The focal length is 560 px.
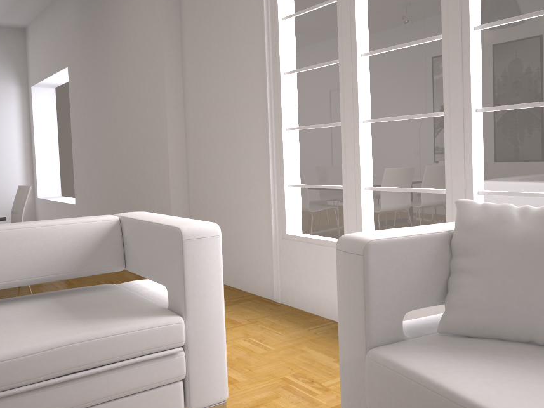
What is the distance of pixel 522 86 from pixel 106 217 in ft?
6.68

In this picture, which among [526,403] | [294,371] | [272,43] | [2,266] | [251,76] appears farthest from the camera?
[251,76]

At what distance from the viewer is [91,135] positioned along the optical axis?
23.5ft

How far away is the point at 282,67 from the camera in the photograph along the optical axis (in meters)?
4.05

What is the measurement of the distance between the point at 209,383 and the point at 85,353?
0.53 metres

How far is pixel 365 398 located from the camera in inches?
71.9

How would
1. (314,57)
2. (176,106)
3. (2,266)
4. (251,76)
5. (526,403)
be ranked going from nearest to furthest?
1. (526,403)
2. (2,266)
3. (314,57)
4. (251,76)
5. (176,106)

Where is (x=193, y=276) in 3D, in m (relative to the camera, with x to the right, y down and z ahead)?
(-0.30, 0.28, 2.20)

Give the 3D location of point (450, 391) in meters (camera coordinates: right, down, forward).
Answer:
(0.46, 0.48, 1.46)

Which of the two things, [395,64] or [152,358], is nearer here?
[152,358]

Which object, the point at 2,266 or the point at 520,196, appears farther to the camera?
the point at 520,196

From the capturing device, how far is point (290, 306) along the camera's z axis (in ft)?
13.6

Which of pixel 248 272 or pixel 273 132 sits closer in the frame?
pixel 273 132

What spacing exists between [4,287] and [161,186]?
10.2ft

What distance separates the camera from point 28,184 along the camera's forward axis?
999 cm

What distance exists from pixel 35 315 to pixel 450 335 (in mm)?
1547

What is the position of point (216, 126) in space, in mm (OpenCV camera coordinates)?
(-485, -673, 4868)

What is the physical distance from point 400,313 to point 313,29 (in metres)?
2.46

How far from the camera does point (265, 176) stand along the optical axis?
4.30 m

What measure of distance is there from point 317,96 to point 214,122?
1368 millimetres

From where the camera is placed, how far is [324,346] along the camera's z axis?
328 centimetres

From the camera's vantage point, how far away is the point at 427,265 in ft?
6.17

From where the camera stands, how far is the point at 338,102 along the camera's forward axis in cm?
362
